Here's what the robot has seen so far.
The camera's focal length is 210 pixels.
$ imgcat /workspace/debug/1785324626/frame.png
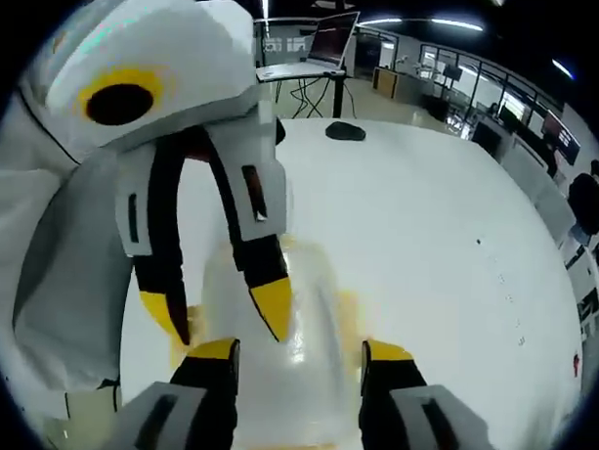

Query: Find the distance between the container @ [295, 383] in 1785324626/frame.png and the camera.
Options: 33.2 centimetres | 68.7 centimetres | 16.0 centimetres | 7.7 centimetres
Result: 16.0 centimetres
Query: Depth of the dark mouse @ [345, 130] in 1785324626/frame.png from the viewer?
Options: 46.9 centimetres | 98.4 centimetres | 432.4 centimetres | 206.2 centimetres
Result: 46.9 centimetres
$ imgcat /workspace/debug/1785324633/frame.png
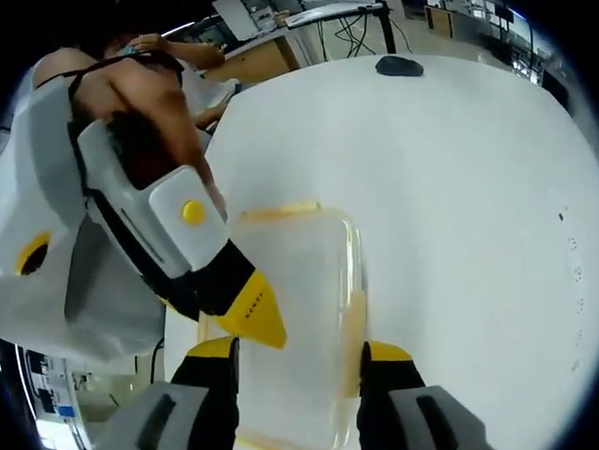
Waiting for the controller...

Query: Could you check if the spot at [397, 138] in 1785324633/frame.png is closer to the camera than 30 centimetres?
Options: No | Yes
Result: Yes
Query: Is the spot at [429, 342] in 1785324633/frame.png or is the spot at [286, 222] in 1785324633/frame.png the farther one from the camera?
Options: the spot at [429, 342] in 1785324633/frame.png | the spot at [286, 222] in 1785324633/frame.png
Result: the spot at [286, 222] in 1785324633/frame.png
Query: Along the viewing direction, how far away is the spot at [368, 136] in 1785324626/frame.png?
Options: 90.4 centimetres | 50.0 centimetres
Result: 50.0 centimetres
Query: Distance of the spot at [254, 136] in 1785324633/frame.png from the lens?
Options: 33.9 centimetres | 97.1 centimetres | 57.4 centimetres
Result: 33.9 centimetres
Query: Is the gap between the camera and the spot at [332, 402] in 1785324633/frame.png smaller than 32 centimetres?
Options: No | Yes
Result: Yes
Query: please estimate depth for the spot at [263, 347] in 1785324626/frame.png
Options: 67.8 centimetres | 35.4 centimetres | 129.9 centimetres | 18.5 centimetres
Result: 18.5 centimetres
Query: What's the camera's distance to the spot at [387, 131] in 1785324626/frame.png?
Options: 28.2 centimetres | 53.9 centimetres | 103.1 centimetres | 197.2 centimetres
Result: 53.9 centimetres
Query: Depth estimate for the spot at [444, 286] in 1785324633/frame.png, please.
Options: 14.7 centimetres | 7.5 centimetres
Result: 14.7 centimetres
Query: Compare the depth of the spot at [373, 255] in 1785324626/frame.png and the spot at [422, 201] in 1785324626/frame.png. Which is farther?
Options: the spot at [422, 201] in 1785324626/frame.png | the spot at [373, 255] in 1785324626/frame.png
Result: the spot at [422, 201] in 1785324626/frame.png
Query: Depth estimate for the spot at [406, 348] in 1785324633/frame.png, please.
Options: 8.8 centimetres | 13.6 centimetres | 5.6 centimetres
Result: 13.6 centimetres
